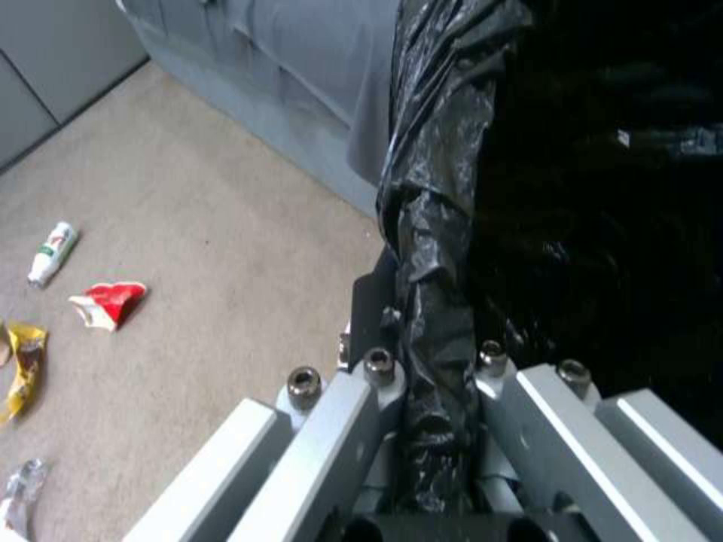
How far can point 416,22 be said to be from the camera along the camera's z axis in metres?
0.14

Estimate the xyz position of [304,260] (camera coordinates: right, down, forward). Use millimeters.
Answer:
(-107, -21, 697)

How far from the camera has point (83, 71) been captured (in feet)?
4.40

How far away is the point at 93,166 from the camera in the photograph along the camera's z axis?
1.14 m

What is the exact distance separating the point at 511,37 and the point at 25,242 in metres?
1.34

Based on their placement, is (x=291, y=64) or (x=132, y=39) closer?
(x=291, y=64)

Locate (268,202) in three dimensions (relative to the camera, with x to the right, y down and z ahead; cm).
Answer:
(-20.6, -11.9, 81.5)

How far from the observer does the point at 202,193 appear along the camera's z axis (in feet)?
2.97

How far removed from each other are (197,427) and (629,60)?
62.4 cm

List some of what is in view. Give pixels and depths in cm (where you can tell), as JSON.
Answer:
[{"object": "yellow wrapper", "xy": [22, 366], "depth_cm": 73.7}, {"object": "red wrapper", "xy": [109, 302], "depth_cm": 73.7}, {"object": "crumpled clear scrap", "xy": [22, 488]}, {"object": "red-green label", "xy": [50, 253], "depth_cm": 90.0}]

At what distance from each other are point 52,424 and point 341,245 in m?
0.59

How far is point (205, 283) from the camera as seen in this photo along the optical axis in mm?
743

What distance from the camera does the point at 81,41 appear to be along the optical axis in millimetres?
1313

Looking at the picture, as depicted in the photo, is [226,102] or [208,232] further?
[226,102]

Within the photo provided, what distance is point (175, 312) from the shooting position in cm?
72.9

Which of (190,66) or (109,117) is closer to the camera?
(190,66)

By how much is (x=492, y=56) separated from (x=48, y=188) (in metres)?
1.47

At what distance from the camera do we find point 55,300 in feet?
2.80
